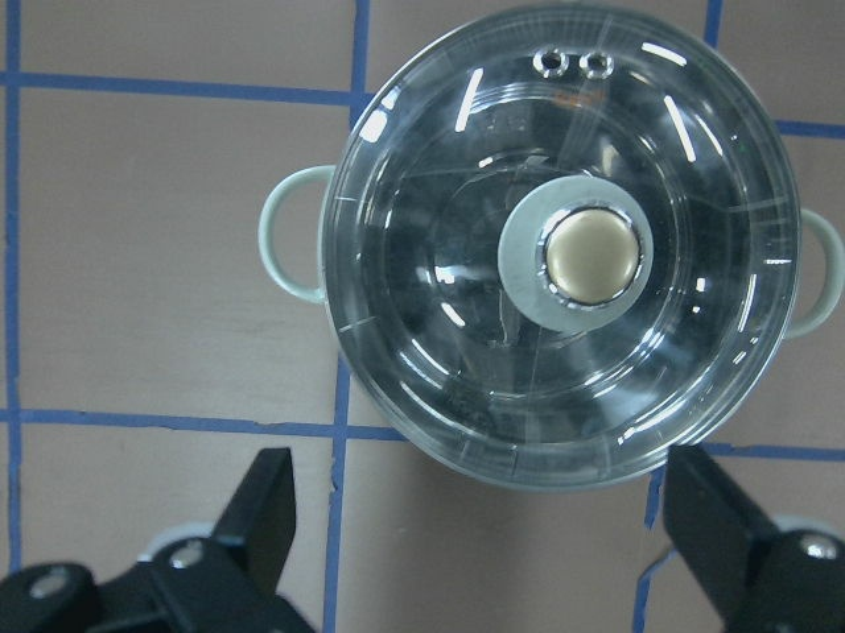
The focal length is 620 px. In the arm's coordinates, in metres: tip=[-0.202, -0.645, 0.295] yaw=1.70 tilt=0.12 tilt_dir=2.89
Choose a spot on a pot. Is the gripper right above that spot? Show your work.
Pot: pixel (383, 251)
Where the gripper would land: (441, 329)
Error right in the image ≈ -0.035 m
Error up in the image ≈ 0.056 m
Image right, in the arm's axes = (cos(yaw), sin(yaw)) = (cos(1.70), sin(1.70)) = (-0.129, 0.992)
Image up, in the arm's axes = (-sin(yaw), cos(yaw)) = (-0.992, -0.129)
Move = error right · image right + error up · image up = -0.035 · (-0.129, 0.992) + 0.056 · (-0.992, -0.129) = (-0.051, -0.042) m
Goal = tip + move = (-0.202, -0.645) + (-0.051, -0.042) = (-0.253, -0.687) m
Length of the move = √((-0.051)² + (-0.042)²) = 0.066 m
Lined up (within 0.02 m)? 0.066 ≥ 0.02, so no
